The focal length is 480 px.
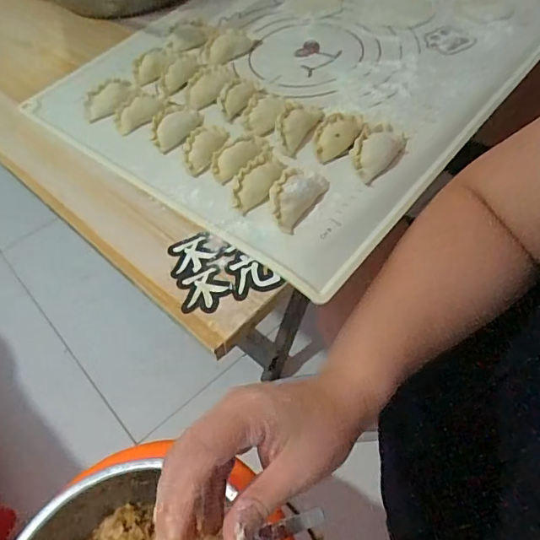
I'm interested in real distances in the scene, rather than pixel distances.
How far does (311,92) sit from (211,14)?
0.643ft

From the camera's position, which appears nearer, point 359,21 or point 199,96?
point 199,96

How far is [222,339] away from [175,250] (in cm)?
8.9

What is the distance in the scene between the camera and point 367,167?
1.266ft

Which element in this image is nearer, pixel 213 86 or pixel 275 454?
pixel 275 454

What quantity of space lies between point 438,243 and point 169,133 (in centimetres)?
25.2

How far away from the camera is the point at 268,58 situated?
0.51 m

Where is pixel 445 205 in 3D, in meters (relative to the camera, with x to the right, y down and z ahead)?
(0.133, -0.049, 0.363)

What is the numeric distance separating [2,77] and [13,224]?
61.0 cm

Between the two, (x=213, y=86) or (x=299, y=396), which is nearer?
(x=299, y=396)

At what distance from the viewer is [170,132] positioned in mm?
435

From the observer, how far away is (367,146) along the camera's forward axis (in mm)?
390

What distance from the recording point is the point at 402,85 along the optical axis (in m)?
0.46

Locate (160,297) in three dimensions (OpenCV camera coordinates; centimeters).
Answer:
(-7.7, 1.9, 34.1)

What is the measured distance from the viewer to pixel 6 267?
1139mm

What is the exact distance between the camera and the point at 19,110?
49.7 centimetres

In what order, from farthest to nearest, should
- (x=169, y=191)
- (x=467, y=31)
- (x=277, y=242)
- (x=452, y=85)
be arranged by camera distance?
(x=467, y=31)
(x=452, y=85)
(x=169, y=191)
(x=277, y=242)

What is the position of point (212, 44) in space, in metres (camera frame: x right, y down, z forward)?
(-0.060, -0.236, 0.504)

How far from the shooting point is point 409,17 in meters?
0.54

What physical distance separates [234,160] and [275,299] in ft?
0.45

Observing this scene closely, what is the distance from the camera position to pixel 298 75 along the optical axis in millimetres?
489

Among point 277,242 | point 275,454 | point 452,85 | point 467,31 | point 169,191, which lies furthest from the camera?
point 467,31

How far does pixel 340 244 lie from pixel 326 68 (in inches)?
9.00
